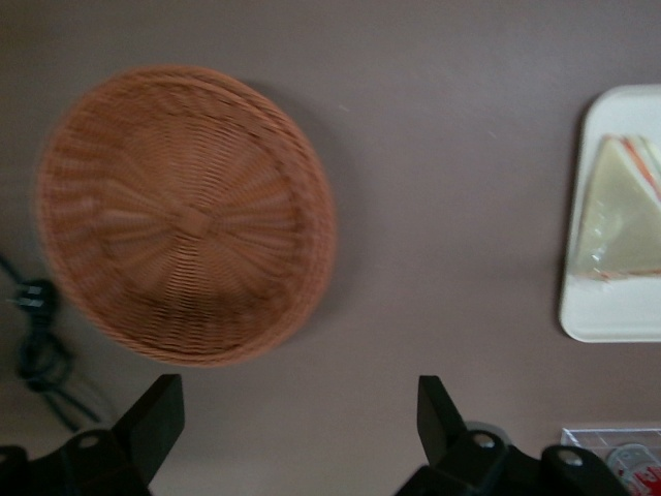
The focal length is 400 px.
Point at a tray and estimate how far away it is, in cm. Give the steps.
Location: (608, 310)
Edge pixels: (609, 90), (609, 342)
Size in the image = 342 - 90 = 252 px
Actual size ~ 27.0 cm
Depth = focal length * actual size / size in the image = 400 * 27.0 / 252 = 42.9 cm
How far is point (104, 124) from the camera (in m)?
0.379
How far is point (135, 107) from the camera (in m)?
0.377
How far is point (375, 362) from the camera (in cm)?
47.4
